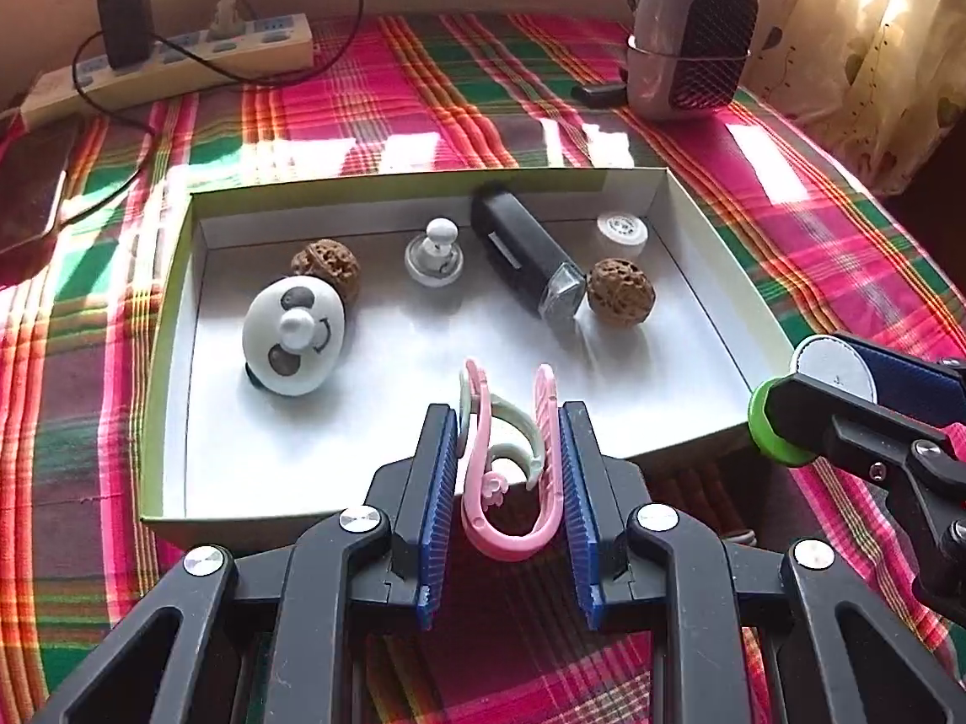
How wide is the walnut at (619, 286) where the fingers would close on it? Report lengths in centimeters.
2.9cm.
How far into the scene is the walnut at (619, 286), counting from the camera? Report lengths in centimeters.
21.4cm.
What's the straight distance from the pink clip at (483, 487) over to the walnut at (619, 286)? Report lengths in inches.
5.0in.
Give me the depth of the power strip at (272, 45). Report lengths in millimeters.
335mm.
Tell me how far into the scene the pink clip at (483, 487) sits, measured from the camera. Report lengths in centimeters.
10.6cm.
